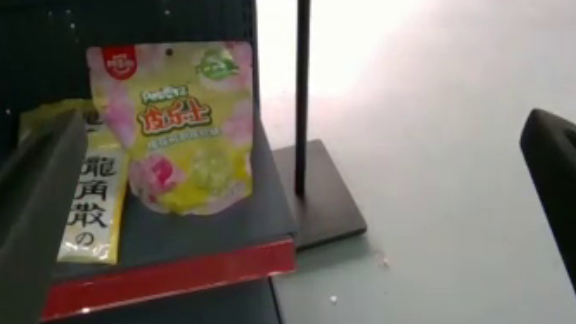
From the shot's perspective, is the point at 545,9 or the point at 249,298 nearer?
the point at 249,298

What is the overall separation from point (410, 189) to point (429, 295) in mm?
281

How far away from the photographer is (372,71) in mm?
1688

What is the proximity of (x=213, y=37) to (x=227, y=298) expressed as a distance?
0.515 meters

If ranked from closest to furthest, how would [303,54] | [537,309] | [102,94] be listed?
[102,94]
[303,54]
[537,309]

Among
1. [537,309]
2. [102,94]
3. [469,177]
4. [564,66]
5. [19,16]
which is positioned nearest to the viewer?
[102,94]

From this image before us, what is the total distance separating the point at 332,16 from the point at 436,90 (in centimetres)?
43.5

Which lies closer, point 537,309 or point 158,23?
point 158,23

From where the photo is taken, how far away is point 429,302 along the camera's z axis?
1215 millimetres

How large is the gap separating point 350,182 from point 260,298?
442 mm

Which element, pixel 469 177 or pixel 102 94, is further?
pixel 469 177

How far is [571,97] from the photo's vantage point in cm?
167.4

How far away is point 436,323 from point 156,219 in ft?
2.405

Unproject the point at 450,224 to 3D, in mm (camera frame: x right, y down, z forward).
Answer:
(376, 146, 1347)

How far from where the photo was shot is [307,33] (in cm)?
99.3

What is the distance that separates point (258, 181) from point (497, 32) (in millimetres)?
1395

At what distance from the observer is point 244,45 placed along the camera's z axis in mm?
581

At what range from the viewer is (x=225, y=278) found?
66.1 centimetres

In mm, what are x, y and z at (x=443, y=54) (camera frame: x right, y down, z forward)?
(473, -325, 1758)

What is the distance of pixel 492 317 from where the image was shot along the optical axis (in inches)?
47.25

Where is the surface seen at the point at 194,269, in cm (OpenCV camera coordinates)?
(-10.6, 12.3, 64.9)

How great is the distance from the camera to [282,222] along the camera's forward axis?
26.75 inches

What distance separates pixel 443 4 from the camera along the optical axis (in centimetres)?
192.0
